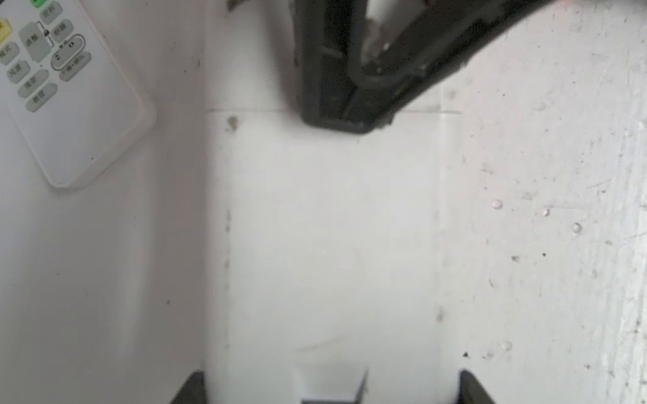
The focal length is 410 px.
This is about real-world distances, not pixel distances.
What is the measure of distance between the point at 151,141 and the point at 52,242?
6.7cm

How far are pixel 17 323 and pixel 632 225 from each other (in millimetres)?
269

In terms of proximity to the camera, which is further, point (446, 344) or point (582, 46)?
point (582, 46)

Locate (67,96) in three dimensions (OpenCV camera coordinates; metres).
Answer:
(-0.115, -0.045, 0.181)

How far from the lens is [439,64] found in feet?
0.218

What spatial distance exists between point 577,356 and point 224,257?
5.54 inches

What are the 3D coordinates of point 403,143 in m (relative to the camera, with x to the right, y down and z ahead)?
(0.016, -0.011, 0.083)

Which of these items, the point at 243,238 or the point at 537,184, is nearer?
the point at 243,238

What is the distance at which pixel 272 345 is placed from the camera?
0.282 ft

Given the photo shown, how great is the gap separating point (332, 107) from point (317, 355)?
0.151 feet

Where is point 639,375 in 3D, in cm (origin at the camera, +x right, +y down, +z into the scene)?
(11.4, 5.8, 15.3)

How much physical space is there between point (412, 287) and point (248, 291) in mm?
33

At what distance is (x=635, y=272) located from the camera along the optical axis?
0.498 ft

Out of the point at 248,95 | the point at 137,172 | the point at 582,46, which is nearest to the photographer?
the point at 248,95

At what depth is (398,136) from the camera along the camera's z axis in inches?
3.25

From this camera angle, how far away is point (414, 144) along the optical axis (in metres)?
0.083

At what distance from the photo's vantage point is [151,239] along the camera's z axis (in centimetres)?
19.1

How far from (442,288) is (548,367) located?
4.09 inches

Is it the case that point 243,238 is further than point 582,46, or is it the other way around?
point 582,46

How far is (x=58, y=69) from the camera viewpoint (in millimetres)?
182

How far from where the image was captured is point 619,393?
0.507ft

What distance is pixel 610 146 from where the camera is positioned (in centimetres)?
15.2

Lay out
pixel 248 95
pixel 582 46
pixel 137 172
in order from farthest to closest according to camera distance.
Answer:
pixel 137 172, pixel 582 46, pixel 248 95
